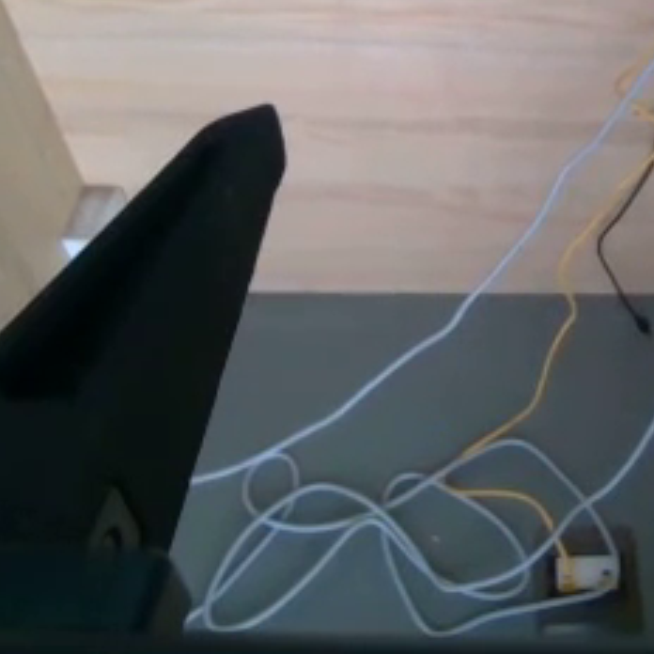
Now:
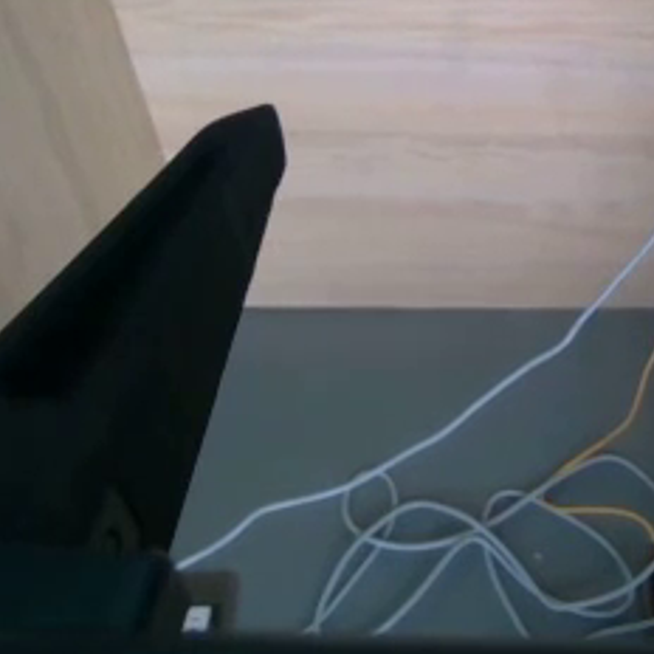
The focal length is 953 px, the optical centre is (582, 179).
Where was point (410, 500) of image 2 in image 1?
[311, 482]
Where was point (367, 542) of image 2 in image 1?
[265, 524]
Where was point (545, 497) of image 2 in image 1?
[446, 480]
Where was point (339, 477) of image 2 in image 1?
[235, 457]
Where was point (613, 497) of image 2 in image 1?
[511, 480]
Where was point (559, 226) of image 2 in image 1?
[465, 211]
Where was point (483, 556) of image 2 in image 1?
[379, 538]
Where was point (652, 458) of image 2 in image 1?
[556, 442]
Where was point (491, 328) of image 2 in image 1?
[404, 312]
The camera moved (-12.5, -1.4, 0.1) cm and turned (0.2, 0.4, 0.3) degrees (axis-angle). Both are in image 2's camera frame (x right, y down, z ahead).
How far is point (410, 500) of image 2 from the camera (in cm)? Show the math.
Same point in image 1: (311, 482)
Lens distortion: small
Corrected for the turn = (311, 482) rotated by (-0.2, -0.4, -0.3) degrees = (305, 488)
Shift in x = 305 − 410 = -105 px
Pixels from centre = 305 − 582 = -277 px
Depth = (focal length × move right − pixels from centre × move ahead) ÷ shift = (953 × (-12.5) − (-277) × 0.1) ÷ (-105) = (-11912.5 − (-27.7)) ÷ (-105) = -11884.8 ÷ (-105) = 113.2 cm
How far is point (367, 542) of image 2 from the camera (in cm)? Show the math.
Same point in image 1: (265, 524)
Lens distortion: small
Corrected for the turn = (265, 524) rotated by (-0.2, -0.4, -0.3) degrees = (259, 530)
Shift in x = 259 − 367 = -108 px
Pixels from centre = 259 − 582 = -323 px
Depth = (focal length × move right − pixels from centre × move ahead) ÷ shift = (953 × (-12.5) − (-323) × 0.1) ÷ (-108) = (-11912.5 − (-32.3)) ÷ (-108) = -11880.2 ÷ (-108) = 110.0 cm
